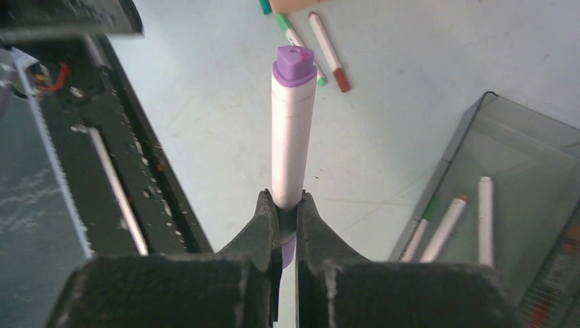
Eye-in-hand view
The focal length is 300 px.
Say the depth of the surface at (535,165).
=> 12.8 inches
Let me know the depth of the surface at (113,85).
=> 17.1 inches
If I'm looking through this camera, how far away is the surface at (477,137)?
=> 13.5 inches
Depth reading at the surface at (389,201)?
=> 13.6 inches
